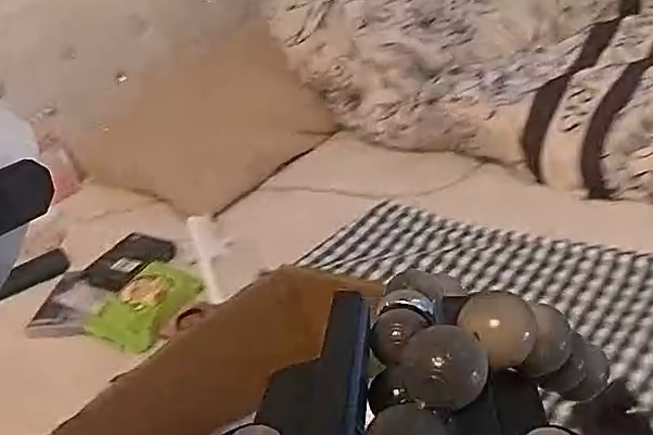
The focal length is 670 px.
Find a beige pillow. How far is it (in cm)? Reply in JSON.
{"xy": [209, 124], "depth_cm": 110.5}
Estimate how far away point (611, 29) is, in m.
0.93
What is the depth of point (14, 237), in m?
0.19
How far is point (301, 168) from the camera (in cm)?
106.9
